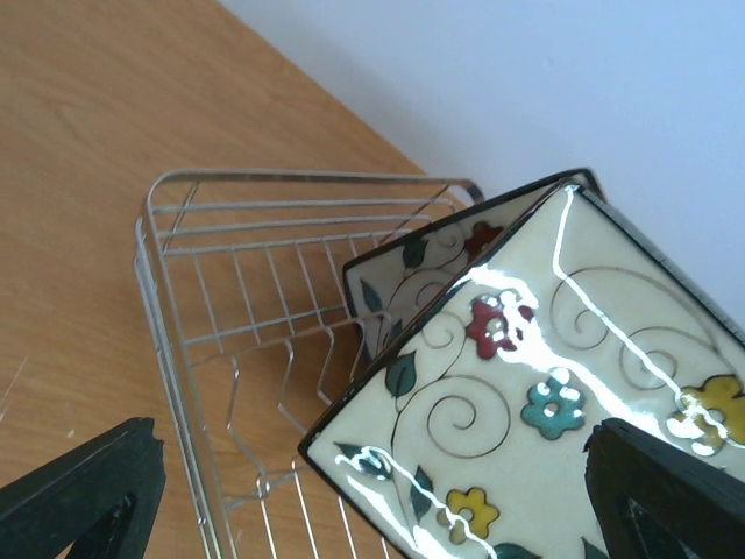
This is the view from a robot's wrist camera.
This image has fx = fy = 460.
(1) For the next grasp on the rack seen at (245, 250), shift left or shift right?
Solution: Left
(2) Work out how far left or right the square plate seen at (391, 282) is from the claw. Use centimeters.
Solution: Right by 1.4 cm
(3) Question for the scene: gripper goes 48 cm ahead in its facing direction — is the square plate seen at (391, 282) still beyond it?
Solution: No
(4) remaining TCP advance to the rack (centimeters)?
Solution: 28.0 cm
